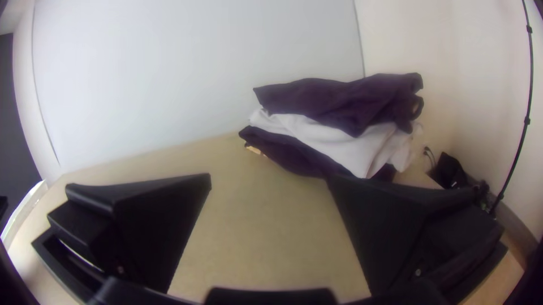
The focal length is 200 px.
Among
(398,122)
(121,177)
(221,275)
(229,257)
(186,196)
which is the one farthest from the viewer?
(121,177)

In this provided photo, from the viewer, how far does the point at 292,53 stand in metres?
0.692

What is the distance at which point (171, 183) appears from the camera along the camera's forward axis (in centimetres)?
6.7

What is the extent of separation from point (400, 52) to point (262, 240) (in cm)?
98.0

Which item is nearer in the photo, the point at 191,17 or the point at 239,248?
the point at 239,248

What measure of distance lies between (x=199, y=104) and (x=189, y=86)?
78 millimetres

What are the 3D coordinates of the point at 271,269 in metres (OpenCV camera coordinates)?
(-0.001, 0.150, 0.168)

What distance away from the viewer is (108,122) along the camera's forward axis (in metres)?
0.638

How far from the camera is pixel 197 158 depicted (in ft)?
1.459

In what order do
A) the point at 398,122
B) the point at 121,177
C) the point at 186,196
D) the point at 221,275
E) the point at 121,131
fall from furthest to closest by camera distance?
the point at 121,131, the point at 121,177, the point at 398,122, the point at 221,275, the point at 186,196

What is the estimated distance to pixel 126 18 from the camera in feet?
1.690

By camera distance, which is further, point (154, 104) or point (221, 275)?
point (154, 104)

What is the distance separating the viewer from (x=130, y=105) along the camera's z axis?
25.11 inches

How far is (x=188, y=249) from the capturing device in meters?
0.201

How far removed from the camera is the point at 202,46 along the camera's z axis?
2.039 ft

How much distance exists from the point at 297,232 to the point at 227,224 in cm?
9.8

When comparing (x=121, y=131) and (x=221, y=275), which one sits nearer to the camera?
(x=221, y=275)

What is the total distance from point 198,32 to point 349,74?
2.059 ft

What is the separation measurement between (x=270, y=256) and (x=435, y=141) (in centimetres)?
148.0

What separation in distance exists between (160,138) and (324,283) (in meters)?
0.776

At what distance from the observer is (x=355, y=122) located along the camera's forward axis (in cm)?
23.8

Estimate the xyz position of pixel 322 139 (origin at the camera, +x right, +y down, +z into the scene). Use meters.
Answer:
(0.071, 0.014, 0.266)

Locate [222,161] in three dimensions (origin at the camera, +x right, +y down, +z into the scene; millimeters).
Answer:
(-109, 71, 411)
